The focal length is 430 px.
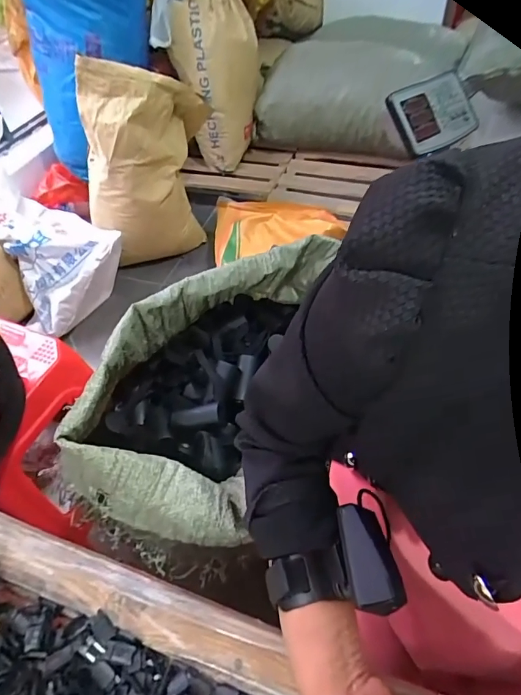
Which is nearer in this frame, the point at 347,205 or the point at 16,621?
the point at 16,621

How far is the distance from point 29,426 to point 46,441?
513mm

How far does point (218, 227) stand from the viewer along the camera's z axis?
1601mm

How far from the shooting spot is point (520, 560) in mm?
217

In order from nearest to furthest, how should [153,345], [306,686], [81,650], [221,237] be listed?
[306,686] < [81,650] < [153,345] < [221,237]

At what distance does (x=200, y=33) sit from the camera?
156.3 cm

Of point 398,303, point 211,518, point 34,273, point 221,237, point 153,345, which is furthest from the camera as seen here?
point 221,237

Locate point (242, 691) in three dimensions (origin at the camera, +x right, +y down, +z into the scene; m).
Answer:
(-0.013, 0.255, 0.321)

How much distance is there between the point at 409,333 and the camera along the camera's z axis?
18.3 centimetres

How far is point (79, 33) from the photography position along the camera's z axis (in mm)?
1441

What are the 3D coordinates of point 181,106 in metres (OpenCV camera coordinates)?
(-0.269, -0.821, 1.471)

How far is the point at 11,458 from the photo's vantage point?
0.76 meters

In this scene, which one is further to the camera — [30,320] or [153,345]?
[30,320]

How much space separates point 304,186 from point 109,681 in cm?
174.0

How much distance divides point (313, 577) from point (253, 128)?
1.83m

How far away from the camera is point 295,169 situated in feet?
5.97

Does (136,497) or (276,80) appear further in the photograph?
(276,80)

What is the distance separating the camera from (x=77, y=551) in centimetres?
38.5

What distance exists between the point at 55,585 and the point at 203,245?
1533mm

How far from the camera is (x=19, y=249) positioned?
1376 mm

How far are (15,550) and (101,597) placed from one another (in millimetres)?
94

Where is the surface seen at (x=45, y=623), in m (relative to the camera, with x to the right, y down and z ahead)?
(-0.177, 0.227, 0.356)

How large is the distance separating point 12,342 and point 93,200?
942 millimetres
